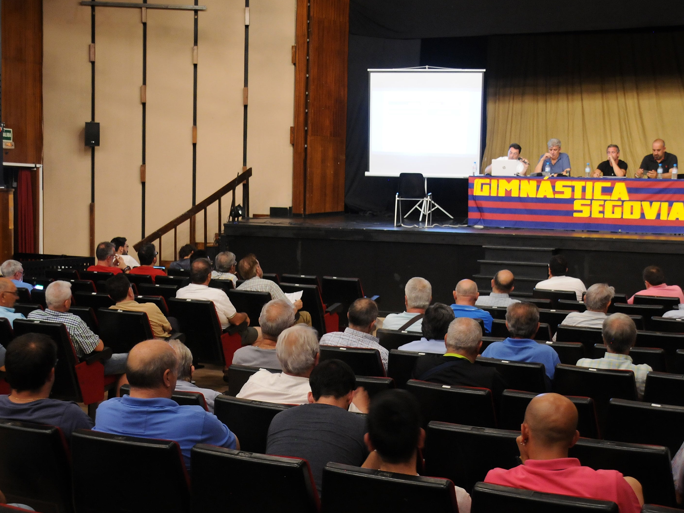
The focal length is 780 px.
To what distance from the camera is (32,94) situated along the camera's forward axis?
12.0m

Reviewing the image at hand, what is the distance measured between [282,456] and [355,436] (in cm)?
37

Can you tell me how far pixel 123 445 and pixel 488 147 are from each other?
40.1ft

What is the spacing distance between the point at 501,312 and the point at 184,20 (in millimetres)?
8459

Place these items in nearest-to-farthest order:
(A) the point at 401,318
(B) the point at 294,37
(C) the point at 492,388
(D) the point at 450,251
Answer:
(C) the point at 492,388, (A) the point at 401,318, (D) the point at 450,251, (B) the point at 294,37

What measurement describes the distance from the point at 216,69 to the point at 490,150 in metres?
4.99

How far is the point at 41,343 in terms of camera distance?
9.03 feet

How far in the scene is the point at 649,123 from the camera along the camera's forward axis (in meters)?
13.0

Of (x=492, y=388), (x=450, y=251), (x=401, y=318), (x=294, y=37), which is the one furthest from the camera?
(x=294, y=37)

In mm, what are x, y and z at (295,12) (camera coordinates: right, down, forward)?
(-684, -3621, 11584)

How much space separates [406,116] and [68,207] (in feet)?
18.0

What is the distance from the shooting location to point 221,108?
39.4 ft

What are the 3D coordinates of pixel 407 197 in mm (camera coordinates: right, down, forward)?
(846, -758, 10026)

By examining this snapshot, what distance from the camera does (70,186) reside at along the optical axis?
1224 cm

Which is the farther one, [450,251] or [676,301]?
[450,251]

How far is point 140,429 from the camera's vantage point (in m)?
2.56

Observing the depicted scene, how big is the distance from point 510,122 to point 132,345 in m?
10.0

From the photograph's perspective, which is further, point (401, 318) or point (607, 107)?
point (607, 107)

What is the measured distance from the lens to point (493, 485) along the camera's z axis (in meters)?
1.95

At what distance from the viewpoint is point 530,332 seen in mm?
3959

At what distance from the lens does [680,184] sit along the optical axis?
27.7 ft

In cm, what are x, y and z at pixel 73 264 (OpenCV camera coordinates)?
(-371, 11, 1069)

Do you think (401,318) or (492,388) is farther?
(401,318)
